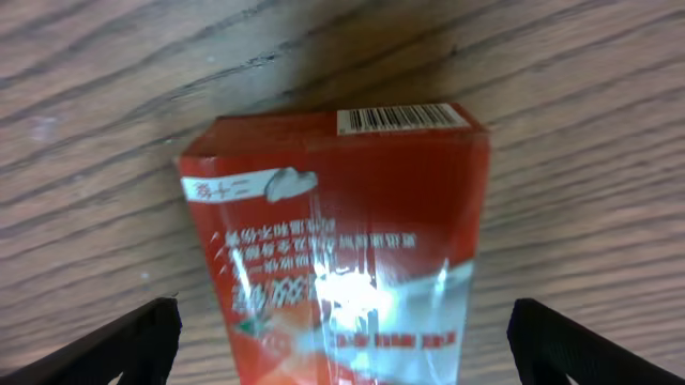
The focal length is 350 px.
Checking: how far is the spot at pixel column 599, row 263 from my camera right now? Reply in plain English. About 129 mm from the camera.
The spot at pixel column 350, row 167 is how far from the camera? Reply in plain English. Close to 78 mm.
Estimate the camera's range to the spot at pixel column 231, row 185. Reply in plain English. It's about 78 mm away.
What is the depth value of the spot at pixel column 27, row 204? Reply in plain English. Maybe 114 mm.
